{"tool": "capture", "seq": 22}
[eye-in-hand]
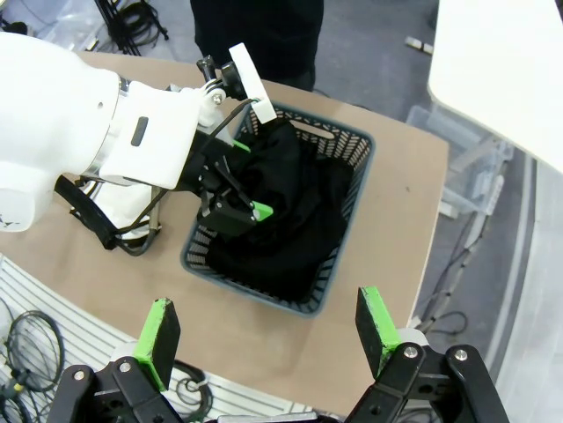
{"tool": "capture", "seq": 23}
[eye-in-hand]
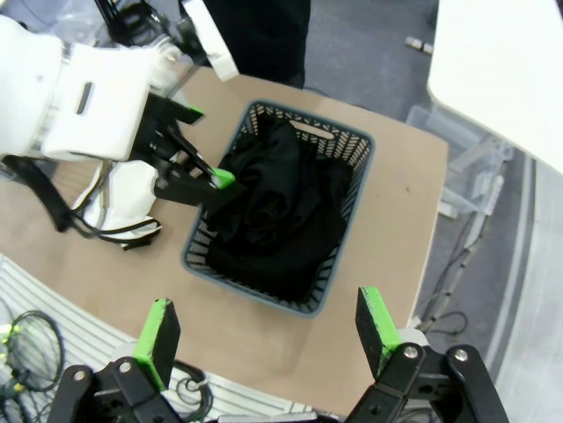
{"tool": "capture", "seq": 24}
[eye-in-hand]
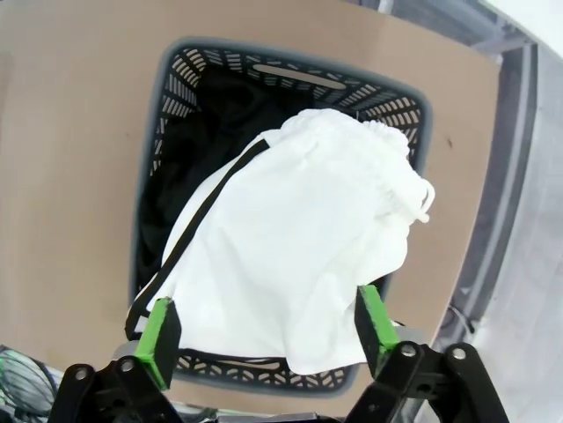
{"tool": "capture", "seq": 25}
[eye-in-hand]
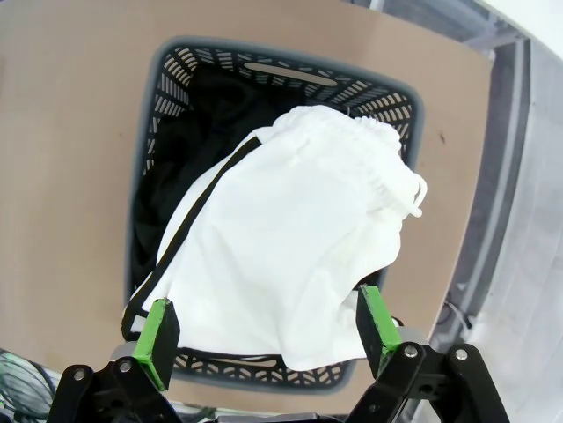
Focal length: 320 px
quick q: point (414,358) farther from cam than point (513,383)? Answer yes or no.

no

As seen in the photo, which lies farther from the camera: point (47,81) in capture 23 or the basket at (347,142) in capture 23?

the basket at (347,142) in capture 23

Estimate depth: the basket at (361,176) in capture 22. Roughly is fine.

approximately 482 mm

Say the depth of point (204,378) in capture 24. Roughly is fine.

approximately 280 mm

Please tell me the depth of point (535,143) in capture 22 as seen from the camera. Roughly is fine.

approximately 636 mm

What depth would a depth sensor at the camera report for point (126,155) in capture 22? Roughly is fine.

approximately 214 mm

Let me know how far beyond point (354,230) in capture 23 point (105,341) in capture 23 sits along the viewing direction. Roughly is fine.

approximately 97 mm

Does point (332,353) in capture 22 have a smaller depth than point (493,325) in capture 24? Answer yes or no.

yes

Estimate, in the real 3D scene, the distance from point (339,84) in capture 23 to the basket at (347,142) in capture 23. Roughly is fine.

approximately 1295 mm

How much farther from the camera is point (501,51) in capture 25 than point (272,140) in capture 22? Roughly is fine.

711 mm

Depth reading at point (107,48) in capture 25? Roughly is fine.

approximately 309 mm

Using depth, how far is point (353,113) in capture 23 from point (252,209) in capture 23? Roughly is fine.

approximately 348 mm

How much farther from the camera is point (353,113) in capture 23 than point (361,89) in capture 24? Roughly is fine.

377 mm

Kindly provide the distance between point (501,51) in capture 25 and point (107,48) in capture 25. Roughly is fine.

approximately 1720 mm

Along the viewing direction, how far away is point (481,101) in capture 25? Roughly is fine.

approximately 363 mm

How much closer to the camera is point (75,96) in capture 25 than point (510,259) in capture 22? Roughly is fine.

1114 mm

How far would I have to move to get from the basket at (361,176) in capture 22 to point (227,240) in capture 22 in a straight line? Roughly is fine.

approximately 228 mm

